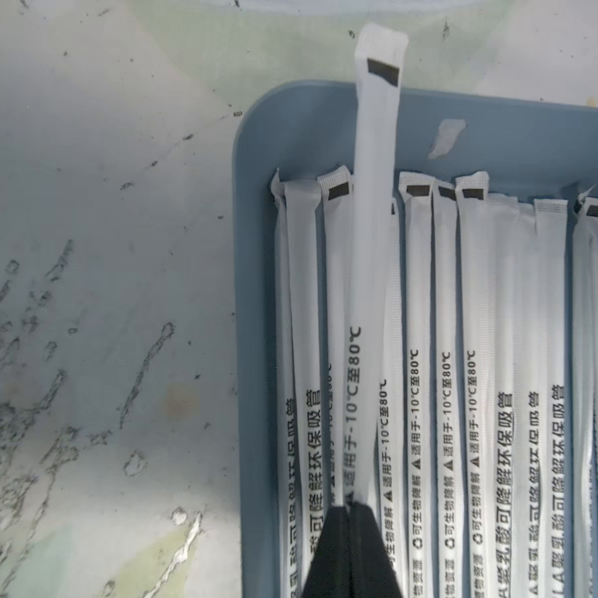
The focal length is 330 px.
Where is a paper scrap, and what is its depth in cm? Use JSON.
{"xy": [447, 137], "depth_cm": 12.3}
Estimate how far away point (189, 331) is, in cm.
13.3
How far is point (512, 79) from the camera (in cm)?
16.5
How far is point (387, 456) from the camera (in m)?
0.133
